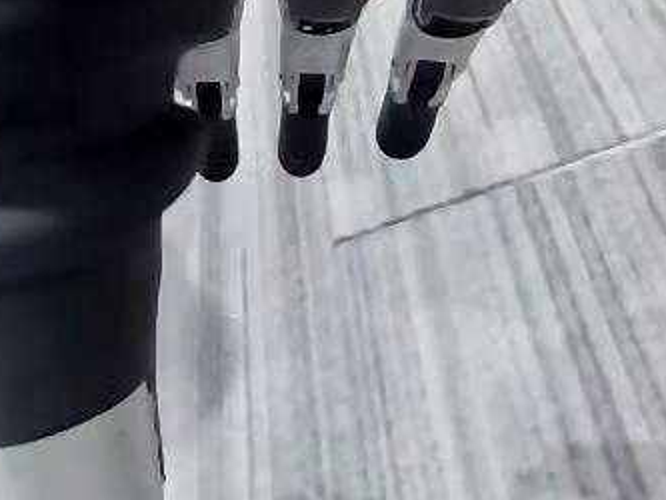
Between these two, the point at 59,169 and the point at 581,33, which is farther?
the point at 581,33

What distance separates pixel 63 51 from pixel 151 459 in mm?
42

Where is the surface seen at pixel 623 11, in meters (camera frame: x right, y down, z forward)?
(0.181, -0.150, 0.430)

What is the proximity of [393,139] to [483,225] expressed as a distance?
0.757ft

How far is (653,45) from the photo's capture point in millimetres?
405

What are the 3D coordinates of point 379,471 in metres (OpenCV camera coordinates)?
(0.025, 0.121, 0.327)

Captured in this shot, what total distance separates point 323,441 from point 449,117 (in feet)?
0.79

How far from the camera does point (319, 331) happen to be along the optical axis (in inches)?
15.38

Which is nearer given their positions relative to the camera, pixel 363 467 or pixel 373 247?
pixel 363 467

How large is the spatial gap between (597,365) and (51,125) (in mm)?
319

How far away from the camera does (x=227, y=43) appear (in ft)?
0.42

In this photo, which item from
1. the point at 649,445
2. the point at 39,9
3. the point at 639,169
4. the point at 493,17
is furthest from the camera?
the point at 639,169

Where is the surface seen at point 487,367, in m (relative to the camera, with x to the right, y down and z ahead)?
(0.082, 0.064, 0.336)

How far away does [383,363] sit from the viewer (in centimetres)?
36.1

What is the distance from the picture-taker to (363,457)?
1.096 feet

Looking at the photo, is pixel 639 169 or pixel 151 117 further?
pixel 639 169

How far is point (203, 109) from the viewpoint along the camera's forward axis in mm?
142

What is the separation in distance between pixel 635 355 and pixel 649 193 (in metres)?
0.09

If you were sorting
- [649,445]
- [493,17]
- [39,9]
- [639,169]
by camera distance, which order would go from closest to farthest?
1. [39,9]
2. [493,17]
3. [649,445]
4. [639,169]

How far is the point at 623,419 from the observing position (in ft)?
0.98

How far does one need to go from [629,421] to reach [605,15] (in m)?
0.27

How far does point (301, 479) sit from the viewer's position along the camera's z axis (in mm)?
341

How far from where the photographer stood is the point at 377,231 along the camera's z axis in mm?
416
